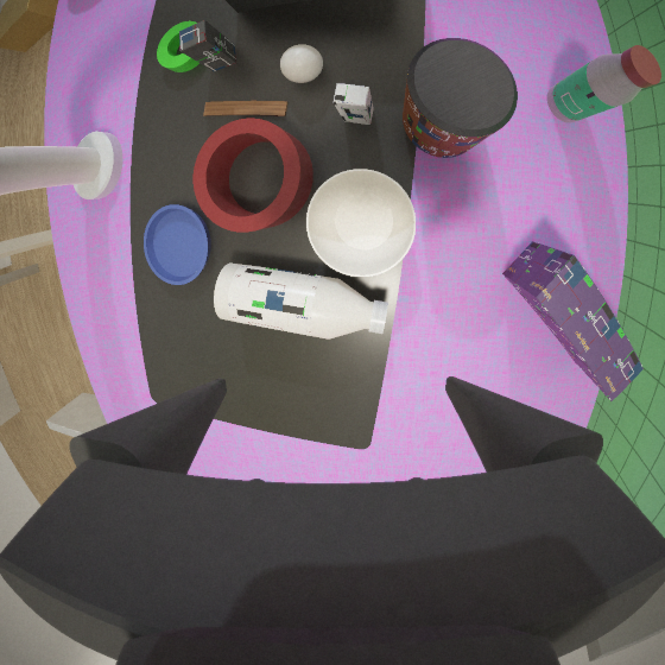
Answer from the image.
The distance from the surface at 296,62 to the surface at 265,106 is 0.06 m.
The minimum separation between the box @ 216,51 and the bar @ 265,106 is 0.04 m.
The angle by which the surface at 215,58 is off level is 90 deg.
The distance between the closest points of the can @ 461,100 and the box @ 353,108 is 0.03 m.
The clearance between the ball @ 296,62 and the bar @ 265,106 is 0.02 m.
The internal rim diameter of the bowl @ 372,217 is 0.09 m.
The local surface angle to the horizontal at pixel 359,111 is 89 deg.
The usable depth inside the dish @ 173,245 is 0.01 m.
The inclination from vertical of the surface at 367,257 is 38 deg.
